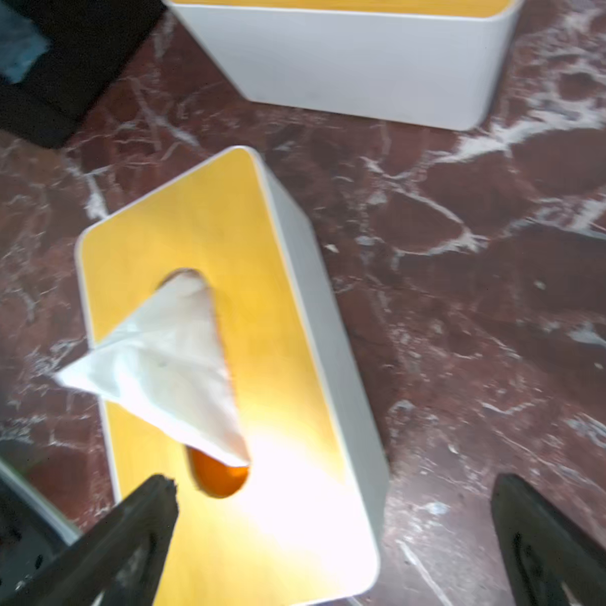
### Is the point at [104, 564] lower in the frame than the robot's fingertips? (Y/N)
Y.

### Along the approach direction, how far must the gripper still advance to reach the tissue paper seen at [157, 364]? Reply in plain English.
In the gripper's forward direction, the gap from the tips to the tissue paper seen at [157, 364] measures 6.1 cm.

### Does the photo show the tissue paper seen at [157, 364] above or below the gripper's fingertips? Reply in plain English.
The tissue paper seen at [157, 364] appears above the gripper's fingertips in the photo.

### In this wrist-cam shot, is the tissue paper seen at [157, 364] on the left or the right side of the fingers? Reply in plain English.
To grasp the tissue paper seen at [157, 364], the jaws have to slide left.

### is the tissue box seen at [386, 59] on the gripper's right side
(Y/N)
Y

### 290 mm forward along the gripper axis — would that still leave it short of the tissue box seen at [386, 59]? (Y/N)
N

